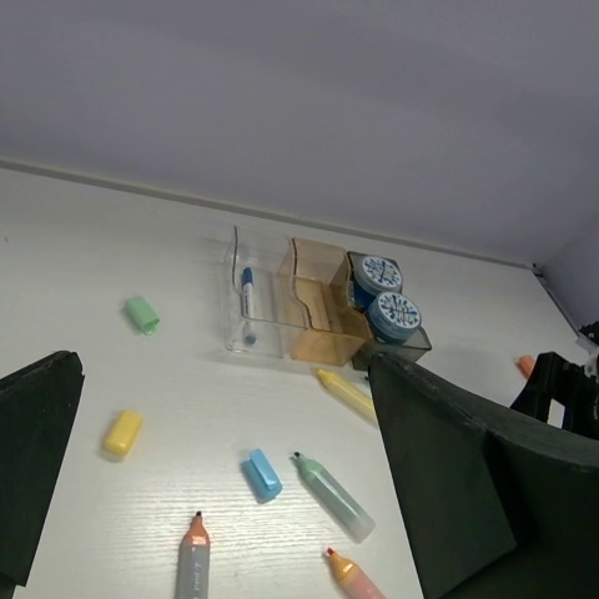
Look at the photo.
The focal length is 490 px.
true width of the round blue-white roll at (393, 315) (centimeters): 6
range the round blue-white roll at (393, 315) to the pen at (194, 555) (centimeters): 36
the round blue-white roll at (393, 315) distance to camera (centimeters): 60
